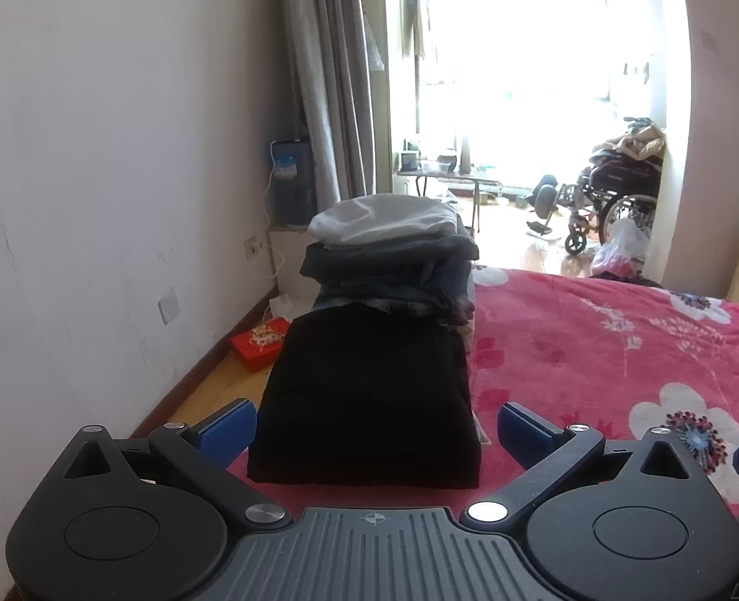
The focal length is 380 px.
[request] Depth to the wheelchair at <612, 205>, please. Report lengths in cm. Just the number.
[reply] 180.9
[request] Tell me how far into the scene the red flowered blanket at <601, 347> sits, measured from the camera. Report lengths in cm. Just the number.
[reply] 55.5
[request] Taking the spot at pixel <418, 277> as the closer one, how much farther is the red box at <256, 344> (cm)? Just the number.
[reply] 80.0
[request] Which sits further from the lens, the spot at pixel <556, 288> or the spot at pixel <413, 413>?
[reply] spot at pixel <556, 288>
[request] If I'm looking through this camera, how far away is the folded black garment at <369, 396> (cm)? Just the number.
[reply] 36.7
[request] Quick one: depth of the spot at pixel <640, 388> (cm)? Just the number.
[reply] 45.6
